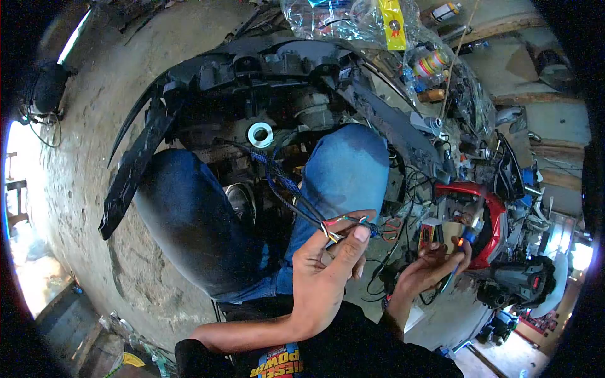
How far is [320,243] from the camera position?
204 mm

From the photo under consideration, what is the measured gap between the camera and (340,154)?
22.5 centimetres

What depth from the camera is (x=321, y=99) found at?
0.654 ft

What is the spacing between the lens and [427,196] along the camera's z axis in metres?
0.733

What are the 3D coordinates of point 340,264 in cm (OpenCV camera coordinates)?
(3.6, 7.2, 17.6)

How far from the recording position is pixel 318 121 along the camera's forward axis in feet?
0.738

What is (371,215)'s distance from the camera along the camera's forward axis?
194mm

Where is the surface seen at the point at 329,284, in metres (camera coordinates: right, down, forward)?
(0.026, 0.092, 0.172)

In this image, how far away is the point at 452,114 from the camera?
2.402 feet

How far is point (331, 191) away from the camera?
9.58 inches

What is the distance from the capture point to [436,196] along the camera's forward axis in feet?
2.427

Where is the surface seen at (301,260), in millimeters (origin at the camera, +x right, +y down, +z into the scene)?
(-1, 75, 196)
